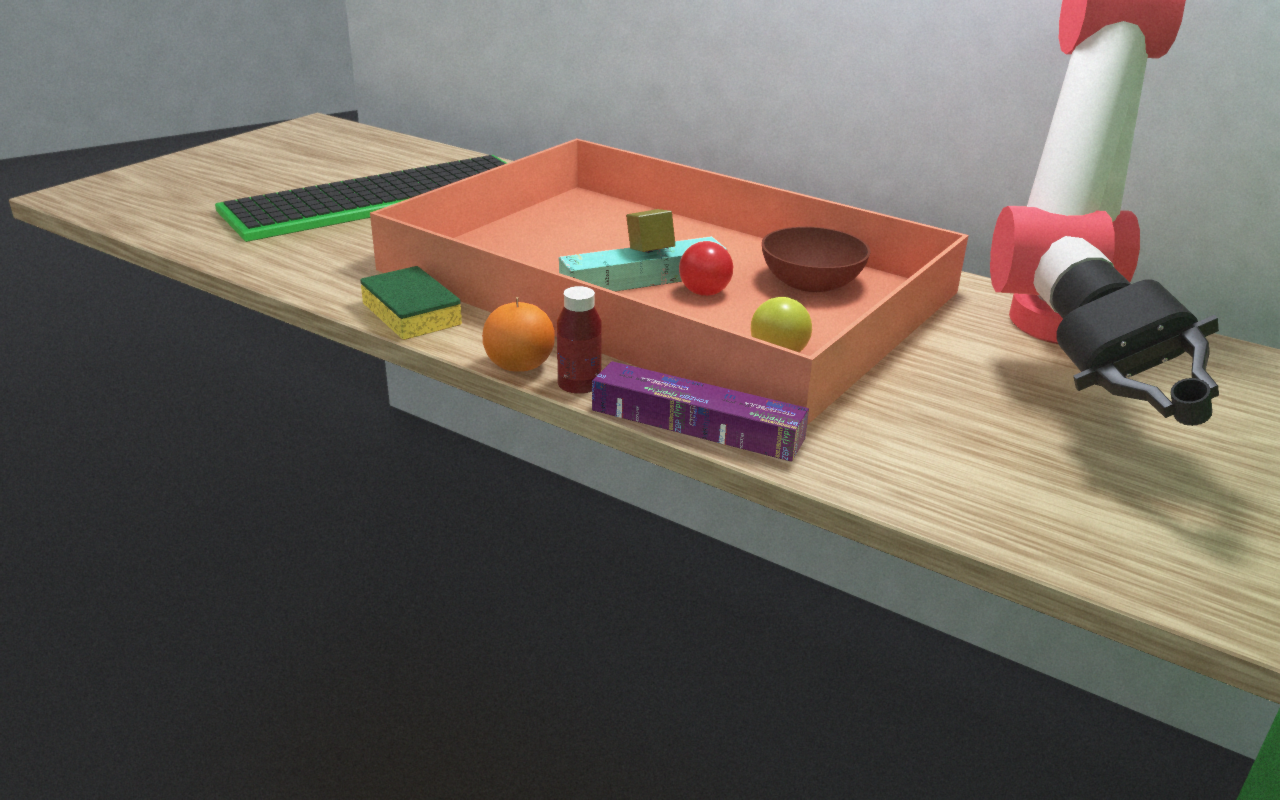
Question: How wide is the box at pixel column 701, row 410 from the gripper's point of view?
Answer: The width across the box at pixel column 701, row 410 works out to 5.1cm.

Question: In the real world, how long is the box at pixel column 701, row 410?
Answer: Taking its longest dimension, the box at pixel column 701, row 410 measures about 21.0cm.

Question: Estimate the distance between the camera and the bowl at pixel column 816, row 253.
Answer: In this image, the depth of the bowl at pixel column 816, row 253 is roughly 134.3cm.

